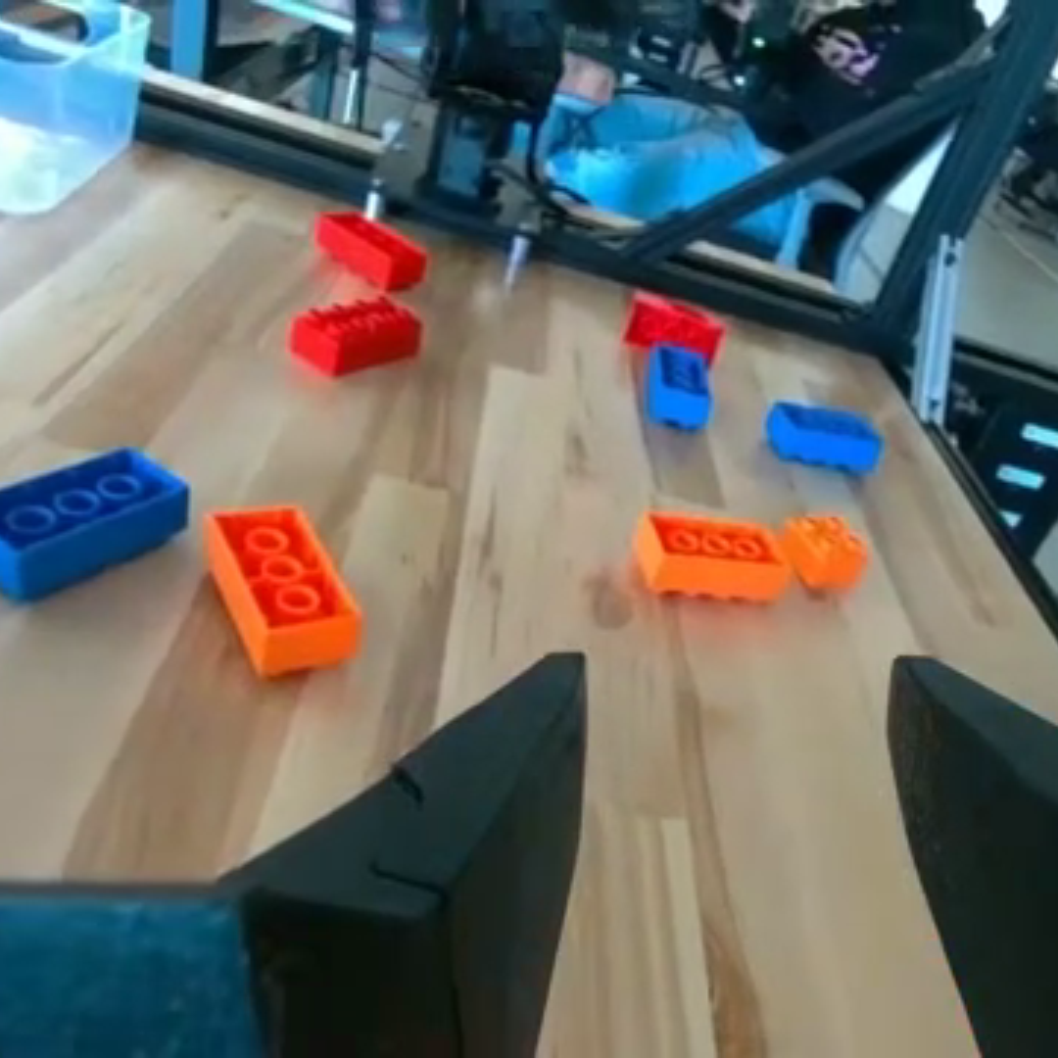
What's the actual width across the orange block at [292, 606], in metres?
0.037m, roughly.
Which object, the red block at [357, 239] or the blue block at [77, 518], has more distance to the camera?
I'd go with the red block.
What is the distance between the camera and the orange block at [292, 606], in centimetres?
That's 32.0cm.
